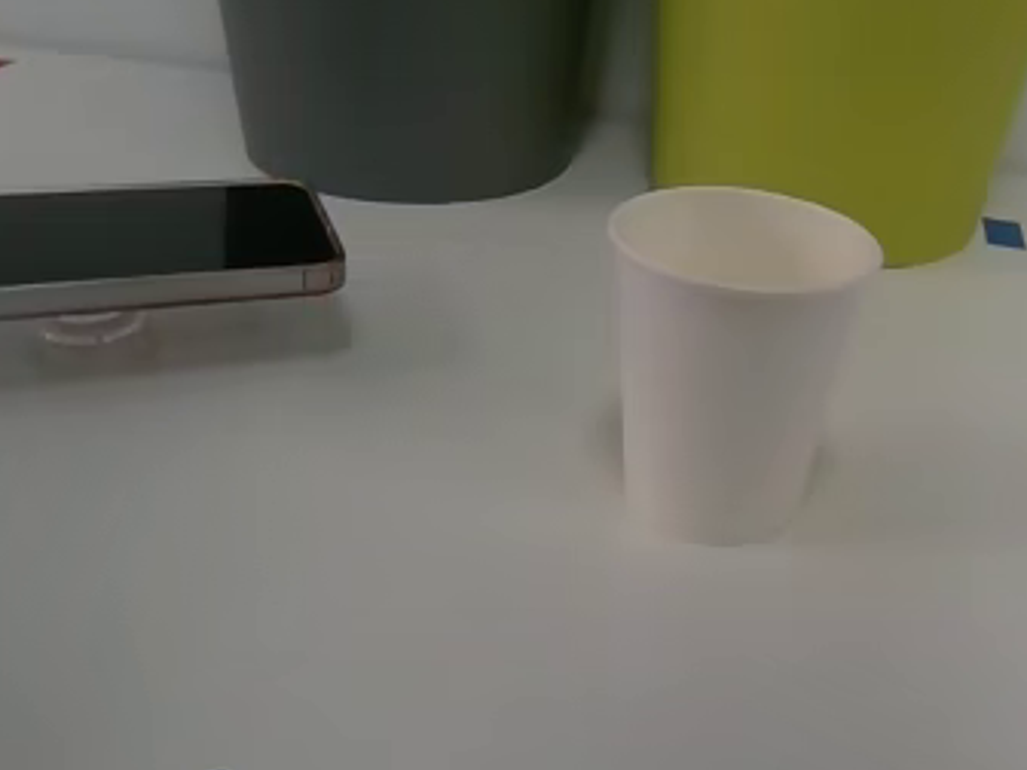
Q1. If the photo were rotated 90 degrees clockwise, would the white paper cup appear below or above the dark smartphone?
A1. below

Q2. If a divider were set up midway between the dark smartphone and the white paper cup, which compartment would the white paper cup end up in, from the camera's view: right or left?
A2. right

